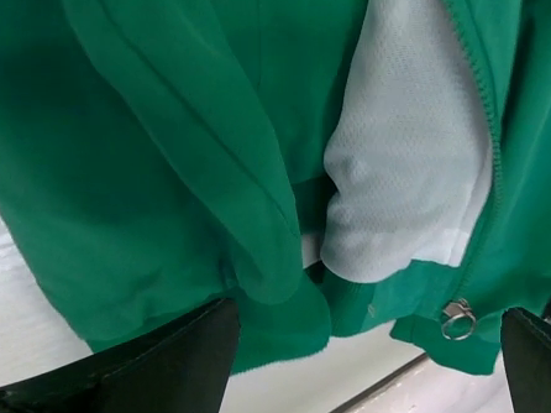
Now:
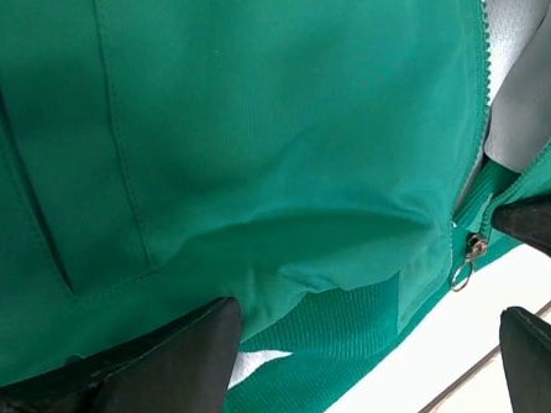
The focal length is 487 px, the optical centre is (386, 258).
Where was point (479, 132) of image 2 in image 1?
moved
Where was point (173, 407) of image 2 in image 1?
on the gripper
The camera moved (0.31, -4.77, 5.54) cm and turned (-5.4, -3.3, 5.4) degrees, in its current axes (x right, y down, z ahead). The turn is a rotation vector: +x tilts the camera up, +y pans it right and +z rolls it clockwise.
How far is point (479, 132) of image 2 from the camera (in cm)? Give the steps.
Match in image 1: it moved, so can't triangulate
Depth by eye ~ 18.5 cm
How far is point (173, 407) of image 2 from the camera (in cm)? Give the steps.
Match in image 1: it moves with the camera, so can't triangulate
Depth by eye ~ 10.6 cm
